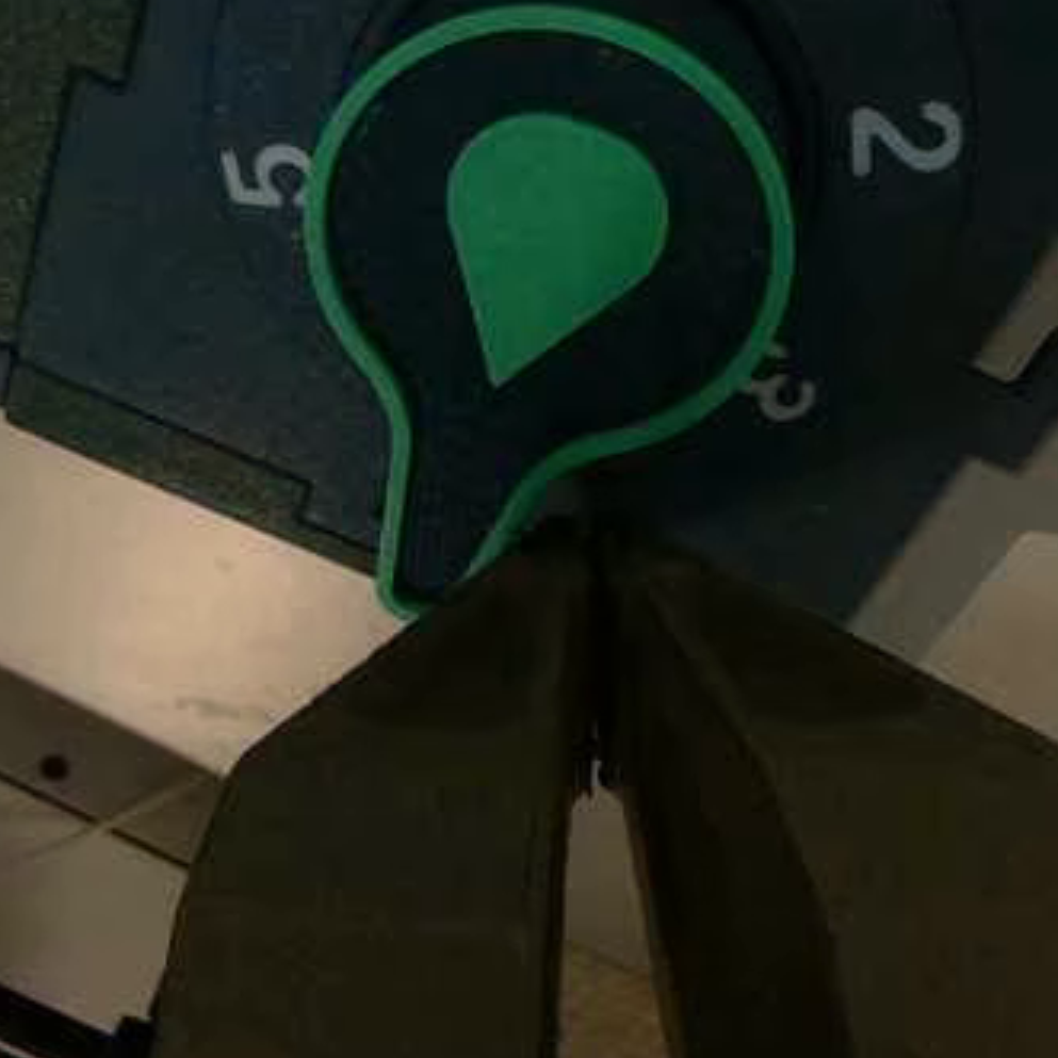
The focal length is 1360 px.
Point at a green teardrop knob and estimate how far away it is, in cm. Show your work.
Location: (548, 266)
Edges: (333, 335), (791, 230)
Size in the image = sqrt((791 - 333)^2 + (335 - 230)^2) = 470 px
Physical size ≈ 4.0 cm
Depth = focal length * physical size / size in the image = 1360 * 4.0 / 470 = 11.6 cm
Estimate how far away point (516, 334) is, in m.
0.12
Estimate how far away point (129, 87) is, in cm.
13.7
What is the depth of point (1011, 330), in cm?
13.3
